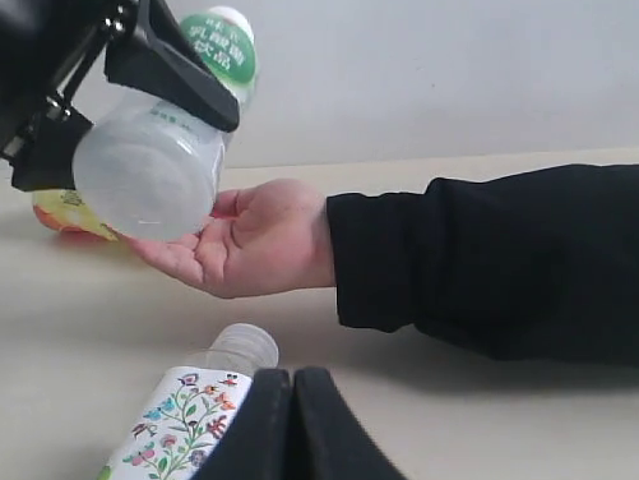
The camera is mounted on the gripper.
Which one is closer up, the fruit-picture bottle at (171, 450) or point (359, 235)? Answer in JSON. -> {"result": "fruit-picture bottle at (171, 450)"}
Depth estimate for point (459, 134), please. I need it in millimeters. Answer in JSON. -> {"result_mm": 674}
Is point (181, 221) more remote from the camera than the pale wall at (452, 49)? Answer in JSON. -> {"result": false}
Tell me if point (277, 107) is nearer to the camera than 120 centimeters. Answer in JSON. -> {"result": true}
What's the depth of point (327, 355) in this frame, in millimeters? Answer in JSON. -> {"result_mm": 422}
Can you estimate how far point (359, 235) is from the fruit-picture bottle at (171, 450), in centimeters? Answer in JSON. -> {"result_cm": 15.2}
